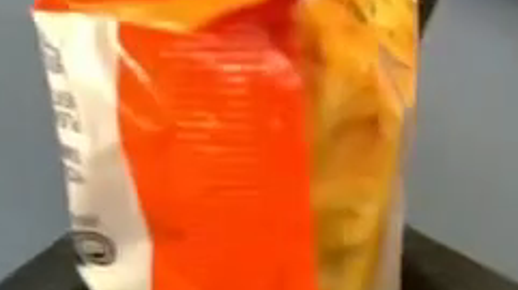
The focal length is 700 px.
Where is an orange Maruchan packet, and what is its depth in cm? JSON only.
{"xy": [226, 22], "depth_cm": 6.4}
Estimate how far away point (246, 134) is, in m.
0.067
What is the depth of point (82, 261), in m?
0.080
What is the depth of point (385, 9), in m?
0.076
